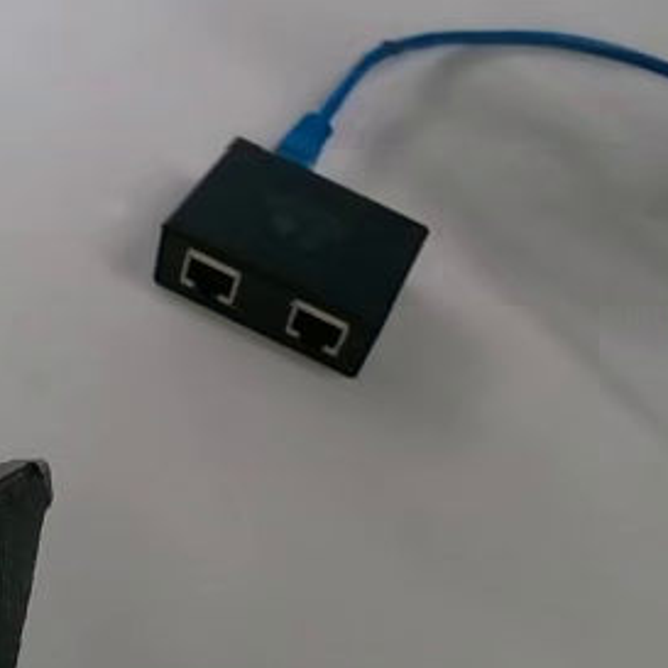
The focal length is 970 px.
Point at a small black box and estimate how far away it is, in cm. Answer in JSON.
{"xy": [272, 245], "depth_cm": 21.8}
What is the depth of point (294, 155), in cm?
25.6
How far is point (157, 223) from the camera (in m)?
0.233
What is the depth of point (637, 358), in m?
0.249
